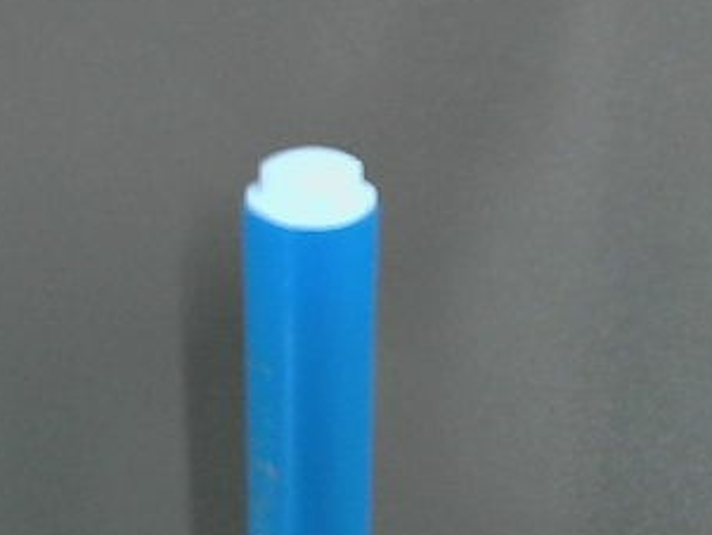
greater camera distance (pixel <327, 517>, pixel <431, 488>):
pixel <431, 488>
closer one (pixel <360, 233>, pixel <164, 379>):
pixel <360, 233>
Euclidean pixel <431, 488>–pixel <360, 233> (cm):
8
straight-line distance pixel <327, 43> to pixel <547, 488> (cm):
9
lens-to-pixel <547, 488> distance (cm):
20
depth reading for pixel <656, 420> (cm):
20
